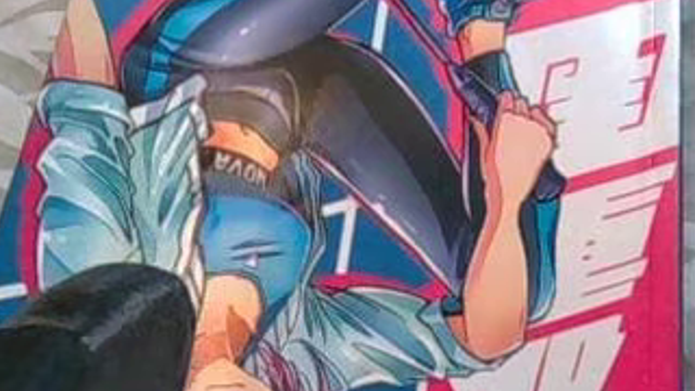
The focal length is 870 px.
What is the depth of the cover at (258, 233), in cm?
16.7
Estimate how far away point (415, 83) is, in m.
0.180
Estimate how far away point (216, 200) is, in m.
0.171
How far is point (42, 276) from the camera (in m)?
0.165
